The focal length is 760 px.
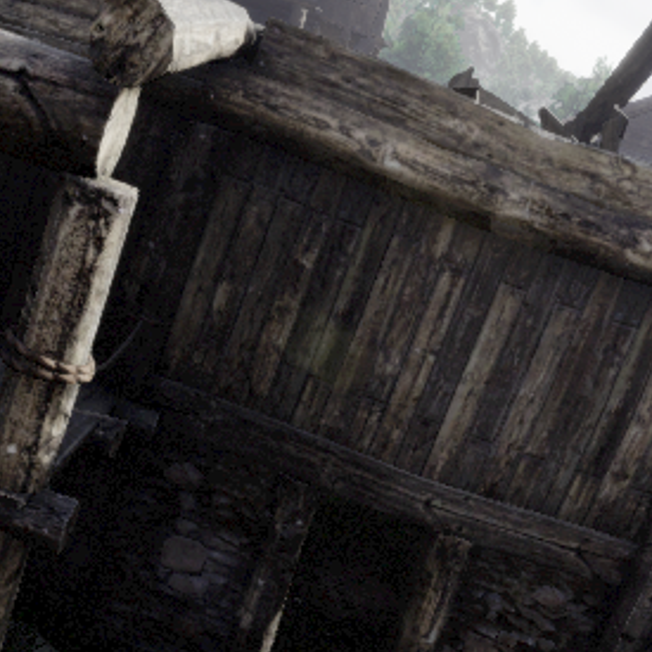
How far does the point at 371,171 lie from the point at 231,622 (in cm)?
406

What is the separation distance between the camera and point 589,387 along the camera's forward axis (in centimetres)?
642

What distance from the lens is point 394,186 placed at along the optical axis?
6223mm

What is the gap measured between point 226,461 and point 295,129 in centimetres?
273

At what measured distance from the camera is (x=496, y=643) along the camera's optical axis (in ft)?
21.6

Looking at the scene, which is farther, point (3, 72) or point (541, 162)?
point (541, 162)

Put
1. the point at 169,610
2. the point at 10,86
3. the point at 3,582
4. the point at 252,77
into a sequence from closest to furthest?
the point at 10,86
the point at 3,582
the point at 252,77
the point at 169,610

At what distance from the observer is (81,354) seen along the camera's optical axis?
419 cm

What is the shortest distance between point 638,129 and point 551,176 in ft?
66.4

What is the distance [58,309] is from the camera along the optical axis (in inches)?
159

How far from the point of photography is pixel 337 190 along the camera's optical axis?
20.6 ft

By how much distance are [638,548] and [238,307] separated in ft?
13.0

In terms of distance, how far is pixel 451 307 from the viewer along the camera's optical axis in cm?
637

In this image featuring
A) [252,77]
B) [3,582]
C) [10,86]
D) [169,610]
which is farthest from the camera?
[169,610]

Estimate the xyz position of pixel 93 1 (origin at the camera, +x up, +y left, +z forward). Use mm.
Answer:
(2389, 1782, 6086)

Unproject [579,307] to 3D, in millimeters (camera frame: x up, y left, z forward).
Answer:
(97, -2023, 6385)

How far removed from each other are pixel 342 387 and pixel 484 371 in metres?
1.18

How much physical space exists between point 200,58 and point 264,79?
1.49 meters

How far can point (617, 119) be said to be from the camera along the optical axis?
10.0 metres

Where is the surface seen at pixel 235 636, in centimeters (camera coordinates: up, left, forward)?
(-285, 83, 654)

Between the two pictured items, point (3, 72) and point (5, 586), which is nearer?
point (3, 72)

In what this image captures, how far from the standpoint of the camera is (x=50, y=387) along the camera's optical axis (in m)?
4.12

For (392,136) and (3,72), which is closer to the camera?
(3,72)
